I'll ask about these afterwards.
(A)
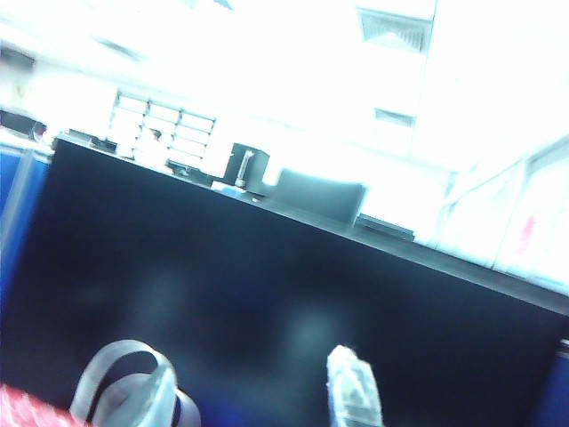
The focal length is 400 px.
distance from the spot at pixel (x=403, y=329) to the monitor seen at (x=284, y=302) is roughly 0.13 meters
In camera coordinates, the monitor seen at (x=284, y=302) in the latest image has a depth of 0.45 meters.
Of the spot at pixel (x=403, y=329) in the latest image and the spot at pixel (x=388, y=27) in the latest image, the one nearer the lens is the spot at pixel (x=403, y=329) in the latest image.
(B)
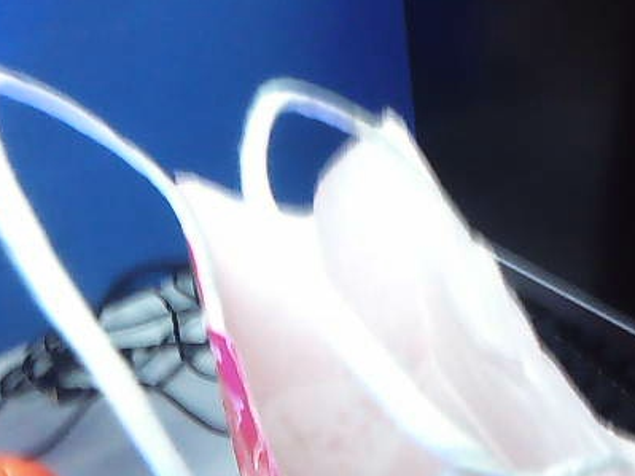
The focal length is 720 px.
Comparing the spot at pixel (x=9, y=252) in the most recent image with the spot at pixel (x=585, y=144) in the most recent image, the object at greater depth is the spot at pixel (x=9, y=252) in the most recent image.
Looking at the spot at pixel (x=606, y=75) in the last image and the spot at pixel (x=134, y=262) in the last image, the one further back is the spot at pixel (x=134, y=262) in the last image.
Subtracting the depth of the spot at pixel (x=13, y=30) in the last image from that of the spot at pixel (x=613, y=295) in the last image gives -0.18 meters.
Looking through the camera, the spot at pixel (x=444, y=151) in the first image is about 6.12 meters away.
